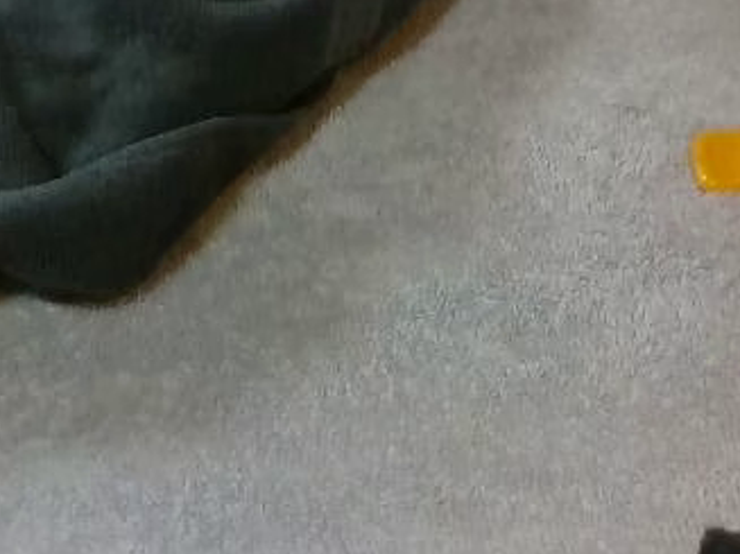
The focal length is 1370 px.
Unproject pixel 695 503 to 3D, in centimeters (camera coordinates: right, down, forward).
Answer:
(8.8, 6.2, 38.2)

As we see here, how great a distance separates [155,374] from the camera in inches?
16.64

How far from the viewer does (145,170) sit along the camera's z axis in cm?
44.6

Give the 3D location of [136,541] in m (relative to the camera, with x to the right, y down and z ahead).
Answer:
(-0.065, 0.074, 0.381)

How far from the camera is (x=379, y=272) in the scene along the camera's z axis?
1.470 feet

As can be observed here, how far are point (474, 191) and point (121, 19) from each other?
0.137 metres

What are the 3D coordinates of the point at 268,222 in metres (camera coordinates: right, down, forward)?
(-0.034, -0.019, 0.467)

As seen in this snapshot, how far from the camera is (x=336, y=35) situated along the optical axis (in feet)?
1.636

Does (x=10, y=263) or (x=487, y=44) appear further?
(x=487, y=44)

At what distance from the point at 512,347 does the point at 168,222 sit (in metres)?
0.121

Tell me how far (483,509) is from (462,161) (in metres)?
0.144

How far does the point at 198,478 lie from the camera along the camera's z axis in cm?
39.5

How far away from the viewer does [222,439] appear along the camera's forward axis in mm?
404

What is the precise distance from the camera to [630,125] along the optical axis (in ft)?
1.611

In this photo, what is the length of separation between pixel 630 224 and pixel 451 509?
126 millimetres

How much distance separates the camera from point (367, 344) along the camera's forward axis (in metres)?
0.427

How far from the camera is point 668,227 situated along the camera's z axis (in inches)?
17.94

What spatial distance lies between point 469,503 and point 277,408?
0.066m

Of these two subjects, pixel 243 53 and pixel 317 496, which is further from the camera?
pixel 243 53

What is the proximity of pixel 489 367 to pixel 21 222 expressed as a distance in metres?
0.155
